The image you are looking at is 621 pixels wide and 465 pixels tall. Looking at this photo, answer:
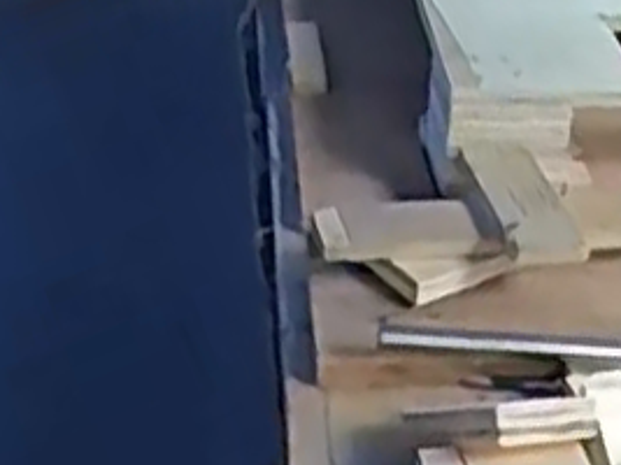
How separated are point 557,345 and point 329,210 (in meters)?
0.187

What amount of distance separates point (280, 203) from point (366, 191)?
18.2 centimetres

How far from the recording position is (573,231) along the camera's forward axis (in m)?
0.918

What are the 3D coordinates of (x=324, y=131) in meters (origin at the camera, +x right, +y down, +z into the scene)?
(0.012, -0.082, 1.165)

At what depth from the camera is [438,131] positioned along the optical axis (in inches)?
43.80

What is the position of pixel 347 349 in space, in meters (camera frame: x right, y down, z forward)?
(0.023, 0.071, 0.874)

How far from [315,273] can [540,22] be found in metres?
0.297

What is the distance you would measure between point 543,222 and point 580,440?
0.606 feet

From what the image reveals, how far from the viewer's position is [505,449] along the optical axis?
0.756m

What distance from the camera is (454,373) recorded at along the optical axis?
0.874 meters

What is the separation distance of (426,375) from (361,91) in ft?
1.246

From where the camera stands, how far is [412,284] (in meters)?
0.933

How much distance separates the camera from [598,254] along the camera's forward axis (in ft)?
3.040

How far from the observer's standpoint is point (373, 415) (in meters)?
0.861

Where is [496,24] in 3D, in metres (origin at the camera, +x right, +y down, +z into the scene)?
(0.143, -0.160, 1.088)

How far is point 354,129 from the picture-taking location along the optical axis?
1.166m

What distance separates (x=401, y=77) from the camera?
118.9 centimetres
